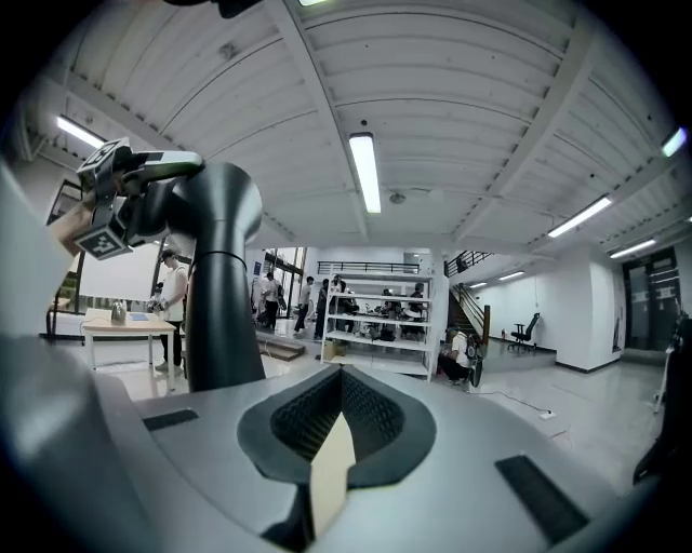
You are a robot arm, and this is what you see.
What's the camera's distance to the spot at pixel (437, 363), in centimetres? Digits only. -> 266
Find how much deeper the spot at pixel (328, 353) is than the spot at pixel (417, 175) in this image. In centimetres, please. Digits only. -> 113
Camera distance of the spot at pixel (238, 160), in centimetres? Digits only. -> 164
